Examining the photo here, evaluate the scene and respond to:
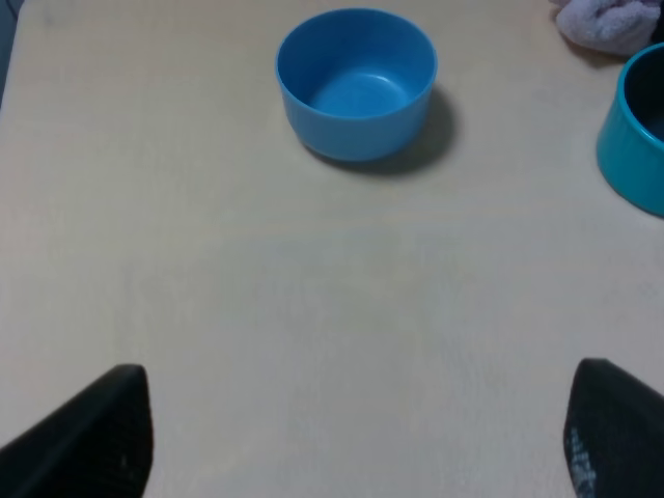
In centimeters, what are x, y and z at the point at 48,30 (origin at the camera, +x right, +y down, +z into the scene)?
(-25.7, -19.5, 58.0)

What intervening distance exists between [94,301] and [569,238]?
0.32 metres

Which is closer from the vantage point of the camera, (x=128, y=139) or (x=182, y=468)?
(x=182, y=468)

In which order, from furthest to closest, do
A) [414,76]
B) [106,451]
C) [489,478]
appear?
[414,76]
[489,478]
[106,451]

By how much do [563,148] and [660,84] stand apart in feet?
0.25

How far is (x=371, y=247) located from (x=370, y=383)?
99mm

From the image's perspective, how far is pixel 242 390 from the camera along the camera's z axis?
1.227ft

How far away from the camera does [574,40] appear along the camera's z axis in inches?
19.97

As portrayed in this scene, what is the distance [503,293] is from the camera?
1.330 feet

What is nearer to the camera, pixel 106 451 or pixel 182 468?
pixel 106 451

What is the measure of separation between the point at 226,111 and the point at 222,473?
0.937ft

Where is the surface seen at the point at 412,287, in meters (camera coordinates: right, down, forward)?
(0.053, 0.028, 0.410)

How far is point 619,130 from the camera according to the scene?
41.4 centimetres

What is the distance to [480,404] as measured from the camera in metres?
0.36

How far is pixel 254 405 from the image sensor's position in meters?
0.37

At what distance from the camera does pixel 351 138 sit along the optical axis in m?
0.43

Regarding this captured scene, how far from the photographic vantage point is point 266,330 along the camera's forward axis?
39.7cm

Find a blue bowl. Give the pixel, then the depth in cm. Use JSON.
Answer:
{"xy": [355, 84], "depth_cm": 49.8}
